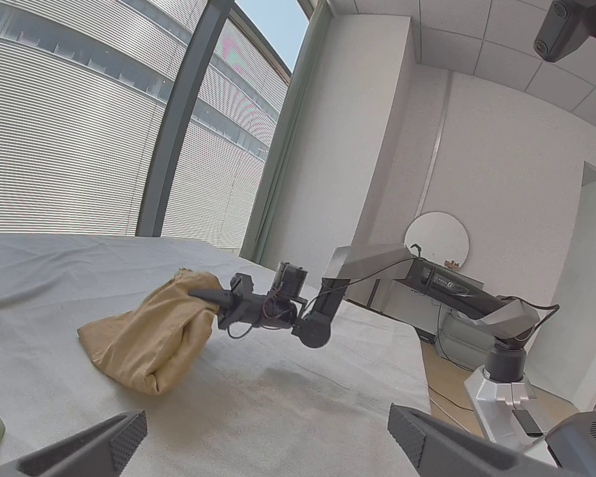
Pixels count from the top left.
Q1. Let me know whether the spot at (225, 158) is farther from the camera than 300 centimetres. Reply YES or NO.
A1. NO

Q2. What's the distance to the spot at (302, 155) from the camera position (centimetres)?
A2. 229.9

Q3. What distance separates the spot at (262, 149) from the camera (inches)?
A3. 89.0

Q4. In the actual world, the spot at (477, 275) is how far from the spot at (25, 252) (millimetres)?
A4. 3346

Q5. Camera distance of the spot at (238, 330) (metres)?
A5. 0.573

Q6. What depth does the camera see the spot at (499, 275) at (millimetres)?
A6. 2380

